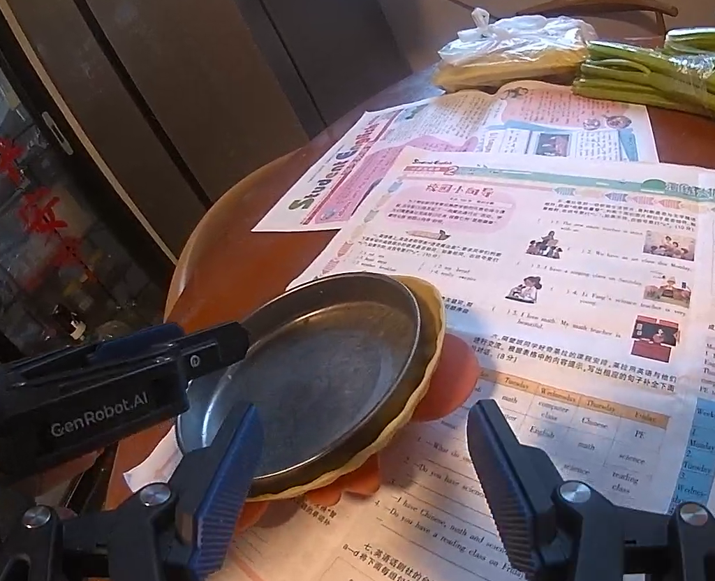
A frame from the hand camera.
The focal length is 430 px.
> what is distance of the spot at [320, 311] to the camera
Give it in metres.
roughly 0.240 metres
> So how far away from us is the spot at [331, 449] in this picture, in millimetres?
roughly 149 millimetres
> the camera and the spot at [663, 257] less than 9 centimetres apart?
no
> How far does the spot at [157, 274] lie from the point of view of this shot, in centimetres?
roughly 173.4 centimetres
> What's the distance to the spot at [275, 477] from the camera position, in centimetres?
roughly 15.1 centimetres
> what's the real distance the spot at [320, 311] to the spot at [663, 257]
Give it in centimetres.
roughly 20.9 centimetres
